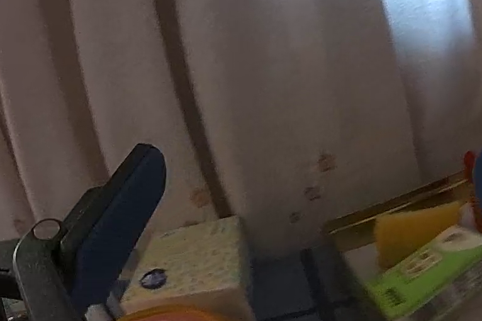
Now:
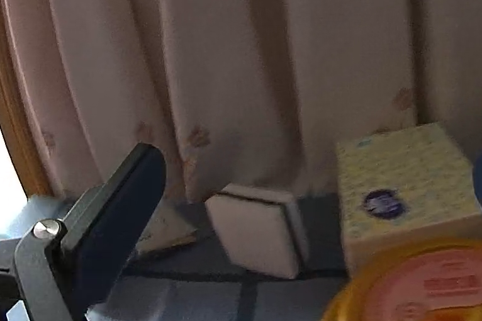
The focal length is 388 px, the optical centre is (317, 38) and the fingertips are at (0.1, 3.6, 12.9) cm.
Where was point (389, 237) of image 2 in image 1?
[147, 302]
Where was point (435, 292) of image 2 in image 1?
out of view
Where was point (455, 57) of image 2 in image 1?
[236, 161]
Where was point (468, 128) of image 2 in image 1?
[266, 219]
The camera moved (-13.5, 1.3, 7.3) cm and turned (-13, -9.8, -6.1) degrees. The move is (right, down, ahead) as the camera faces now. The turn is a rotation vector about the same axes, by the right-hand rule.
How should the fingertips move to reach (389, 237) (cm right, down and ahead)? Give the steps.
Match in image 1: (147, 302)
Lens distortion: too large to triangulate
Depth: about 18.7 cm
Right of the camera: about 3.9 cm
Down from the camera: about 10.8 cm
From the fingertips = (right, down, depth) - fingertips = (3.9, 10.8, 18.7) - (0.1, 3.6, 12.9) = (3.8, 7.2, 5.8) cm
If I closed now, would that point be between the fingertips? no
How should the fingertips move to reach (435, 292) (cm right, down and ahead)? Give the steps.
Match in image 1: out of view, so can't triangulate
Depth: about 13.8 cm
Right of the camera: about 5.2 cm
Down from the camera: about 11.2 cm
From the fingertips = (right, down, depth) - fingertips = (5.2, 11.2, 13.8) - (0.1, 3.6, 12.9) = (5.1, 7.6, 0.9) cm
If I closed now, would that point be between the fingertips? no
